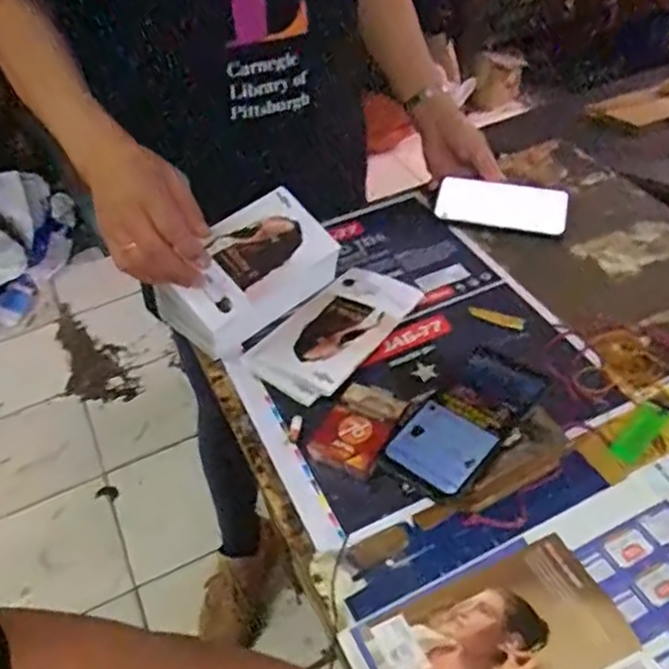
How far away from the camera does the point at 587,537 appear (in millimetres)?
544

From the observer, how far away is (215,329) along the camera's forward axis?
692 mm

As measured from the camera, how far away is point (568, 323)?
724mm

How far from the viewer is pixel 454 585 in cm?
52.2

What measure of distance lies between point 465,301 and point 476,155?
9.99 inches

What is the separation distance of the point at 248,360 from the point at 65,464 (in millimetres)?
1110

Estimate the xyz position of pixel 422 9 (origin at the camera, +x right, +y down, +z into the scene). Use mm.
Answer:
(290, -1072, 2235)

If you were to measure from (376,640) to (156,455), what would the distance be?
3.835 ft

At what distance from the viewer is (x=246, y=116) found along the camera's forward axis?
0.746 metres

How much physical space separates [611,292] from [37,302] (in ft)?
5.807

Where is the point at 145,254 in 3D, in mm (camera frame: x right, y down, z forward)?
(-167, -70, 598)

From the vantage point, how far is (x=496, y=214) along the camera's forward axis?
0.839 metres

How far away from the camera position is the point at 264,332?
0.748 m

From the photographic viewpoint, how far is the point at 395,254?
2.681 ft

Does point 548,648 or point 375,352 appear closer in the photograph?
point 548,648

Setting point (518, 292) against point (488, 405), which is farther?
point (518, 292)

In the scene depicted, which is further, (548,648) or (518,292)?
(518,292)

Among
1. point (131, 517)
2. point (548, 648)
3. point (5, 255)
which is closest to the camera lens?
point (548, 648)

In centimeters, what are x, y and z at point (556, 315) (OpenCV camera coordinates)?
(24.1, -2.1, 73.6)

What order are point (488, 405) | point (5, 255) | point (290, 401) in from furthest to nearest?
point (5, 255) → point (290, 401) → point (488, 405)

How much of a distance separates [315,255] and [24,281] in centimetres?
158.4

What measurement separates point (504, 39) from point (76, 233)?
167.7 cm

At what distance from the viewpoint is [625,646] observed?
1.577ft
